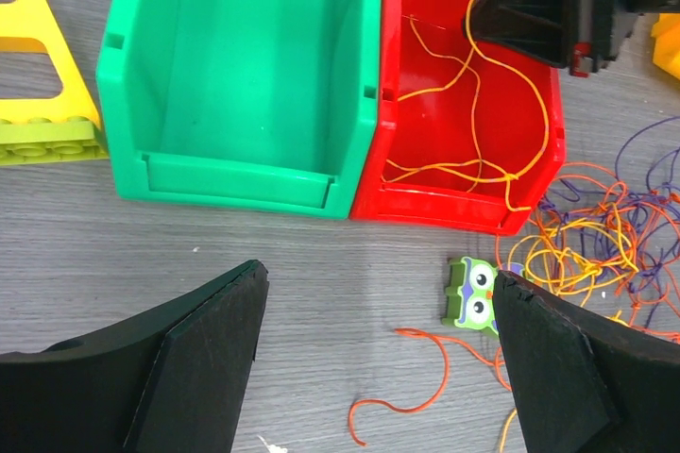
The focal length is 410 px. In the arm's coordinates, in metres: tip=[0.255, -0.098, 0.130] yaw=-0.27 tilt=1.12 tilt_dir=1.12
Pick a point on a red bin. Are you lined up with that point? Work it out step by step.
Red bin: pixel (421, 137)
Spot straight below the gripper: (315, 294)
Offset right in the image ≈ 0.073 m
Offset up in the image ≈ 0.117 m
Image right, in the arm's axes = (cos(yaw), sin(yaw)) = (cos(-0.27), sin(-0.27)) = (0.964, -0.267)
Image up, in the arm's axes = (-sin(yaw), cos(yaw)) = (0.267, 0.964)
Move = offset right × image right + offset up × image up = 0.073 × (0.964, -0.267) + 0.117 × (0.267, 0.964) = (0.102, 0.093) m
New position = tip + move = (0.255, -0.098) + (0.102, 0.093) = (0.357, -0.005) m
Length of the move = √(0.102² + 0.093²) = 0.138 m
Lined up (within 0.02 m)? 0.138 ≥ 0.02, so no
